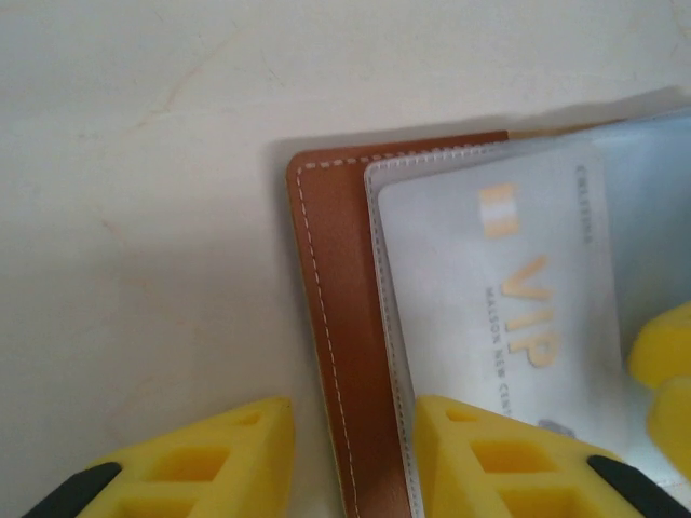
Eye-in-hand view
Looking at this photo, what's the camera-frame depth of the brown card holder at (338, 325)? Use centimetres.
approximately 9.3 cm
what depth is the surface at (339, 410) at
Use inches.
approximately 3.7 in
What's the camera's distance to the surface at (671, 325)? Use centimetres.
approximately 10.4 cm
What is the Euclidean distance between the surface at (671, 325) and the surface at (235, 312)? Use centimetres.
approximately 10.5 cm
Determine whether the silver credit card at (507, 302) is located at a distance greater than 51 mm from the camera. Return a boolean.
true
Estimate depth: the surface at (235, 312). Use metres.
approximately 0.092 m
